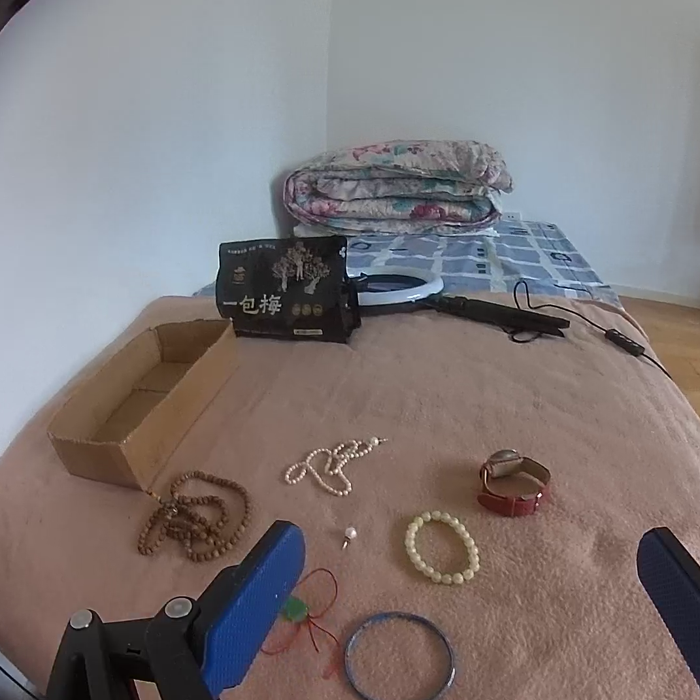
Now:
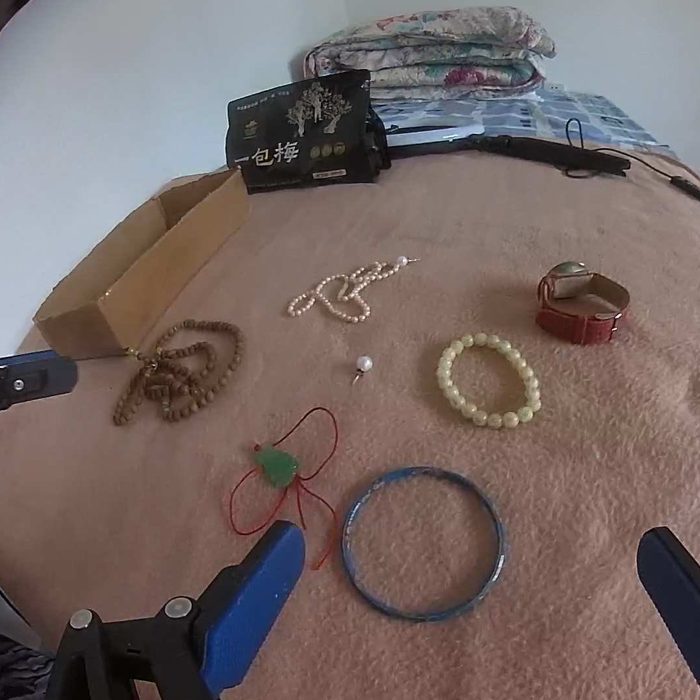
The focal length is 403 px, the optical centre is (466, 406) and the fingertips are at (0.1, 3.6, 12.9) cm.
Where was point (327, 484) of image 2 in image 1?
[330, 622]
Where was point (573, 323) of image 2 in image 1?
[504, 503]
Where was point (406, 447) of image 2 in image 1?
[384, 597]
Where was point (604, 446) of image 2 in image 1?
[524, 594]
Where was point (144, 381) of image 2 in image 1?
[166, 522]
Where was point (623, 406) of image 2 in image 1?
[540, 564]
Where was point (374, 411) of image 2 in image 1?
[360, 570]
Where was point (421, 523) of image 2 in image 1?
[398, 650]
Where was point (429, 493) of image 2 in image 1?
[403, 630]
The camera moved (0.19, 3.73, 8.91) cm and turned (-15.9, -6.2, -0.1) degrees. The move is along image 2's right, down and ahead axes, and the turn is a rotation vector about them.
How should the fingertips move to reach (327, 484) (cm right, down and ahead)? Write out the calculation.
Match in image 1: (330, 622)
Lens distortion: too large to triangulate
Estimated depth ≈ 18.2 cm
Right of the camera ≈ -6.7 cm
Down from the camera ≈ 3.7 cm
From the fingertips = (right, down, depth) - fingertips = (-6.7, 3.7, 18.2) - (0.1, 3.6, 12.9) = (-6.8, 0.1, 5.3) cm
Would closing now pinch that exact spot? no
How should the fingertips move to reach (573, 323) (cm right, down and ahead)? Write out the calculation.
Match in image 1: (504, 503)
Lens distortion: too large to triangulate
Estimated depth ≈ 22.6 cm
Right of the camera ≈ 6.2 cm
Down from the camera ≈ -4.9 cm
From the fingertips = (right, down, depth) - fingertips = (6.2, -4.9, 22.6) - (0.1, 3.6, 12.9) = (6.1, -8.5, 9.7) cm
Would closing now pinch that exact spot? no
